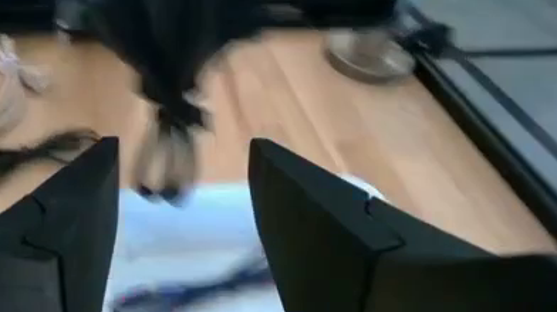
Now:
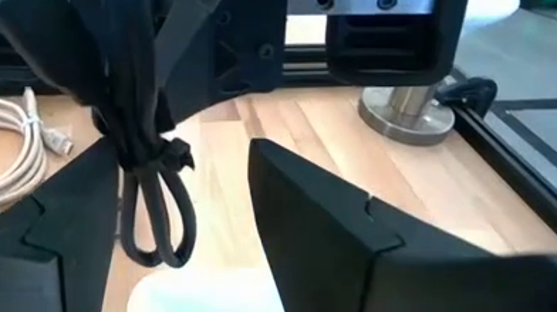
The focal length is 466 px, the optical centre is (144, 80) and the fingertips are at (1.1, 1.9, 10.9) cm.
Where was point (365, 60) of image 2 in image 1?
[333, 11]
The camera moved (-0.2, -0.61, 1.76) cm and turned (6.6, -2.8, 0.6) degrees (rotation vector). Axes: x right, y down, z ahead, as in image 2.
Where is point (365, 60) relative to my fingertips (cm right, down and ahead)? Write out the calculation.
Same point in image 1: (333, 11)
Lens distortion: small
Corrected for the turn = (333, 11) rotated by (-6.6, 2.8, -0.6) degrees = (357, 62)
Parallax in x = 357 - 365 = -8 px, too small to triangulate
Estimated depth ≈ 17.3 cm
Right of the camera = (x - centre x) * depth / focal length = (365 - 144) * 17.3 / 466 = 8.2 cm
Down from the camera = (y - centre y) * depth / focal length = (60 - 80) * 17.3 / 466 = -0.7 cm
Offset = (right, down, depth) - fingertips = (8.2, -0.7, 17.3) - (1.1, 1.9, 10.9) = (7.1, -2.6, 6.4) cm
Between the fingers? no
